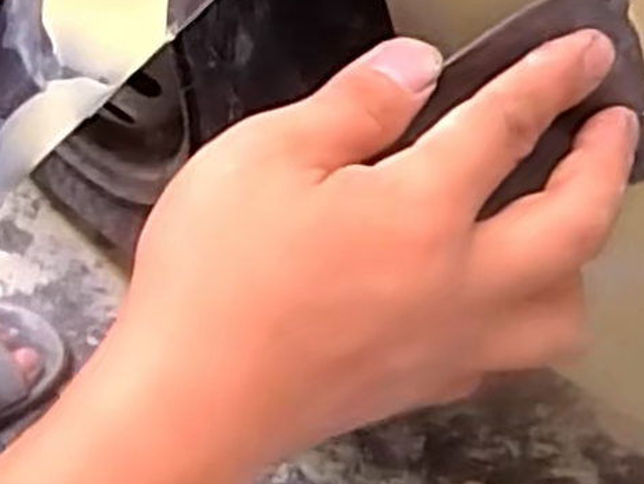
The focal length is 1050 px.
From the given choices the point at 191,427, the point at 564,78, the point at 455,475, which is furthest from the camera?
the point at 455,475

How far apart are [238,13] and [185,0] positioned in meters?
0.137

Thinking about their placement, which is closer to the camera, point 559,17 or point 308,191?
point 308,191

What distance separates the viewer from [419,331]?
266 mm

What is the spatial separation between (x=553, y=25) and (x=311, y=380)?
0.120 metres

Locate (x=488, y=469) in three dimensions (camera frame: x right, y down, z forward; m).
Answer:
(0.127, 0.175, 0.845)

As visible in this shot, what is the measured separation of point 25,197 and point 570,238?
70.4 centimetres

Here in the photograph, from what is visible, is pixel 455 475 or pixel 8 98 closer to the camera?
pixel 8 98

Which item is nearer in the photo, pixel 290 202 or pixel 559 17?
pixel 290 202

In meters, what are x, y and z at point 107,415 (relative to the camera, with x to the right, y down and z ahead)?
(-0.051, 0.041, 0.248)

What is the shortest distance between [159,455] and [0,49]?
166 millimetres

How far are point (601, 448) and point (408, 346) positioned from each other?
64.9 centimetres

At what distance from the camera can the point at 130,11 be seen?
31.8 centimetres

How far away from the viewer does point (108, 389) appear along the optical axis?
0.818ft

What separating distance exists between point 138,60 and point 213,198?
82 mm

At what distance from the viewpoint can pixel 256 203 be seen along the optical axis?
255 millimetres

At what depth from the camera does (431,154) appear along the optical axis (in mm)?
267

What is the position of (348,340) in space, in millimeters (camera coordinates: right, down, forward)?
(6, 23, 256)

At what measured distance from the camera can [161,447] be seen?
24.5 cm

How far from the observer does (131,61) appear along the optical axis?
321 millimetres

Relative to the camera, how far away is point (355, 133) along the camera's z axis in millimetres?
269

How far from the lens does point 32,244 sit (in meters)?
0.882

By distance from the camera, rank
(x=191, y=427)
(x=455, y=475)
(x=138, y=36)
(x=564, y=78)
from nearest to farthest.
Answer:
(x=191, y=427) < (x=564, y=78) < (x=138, y=36) < (x=455, y=475)
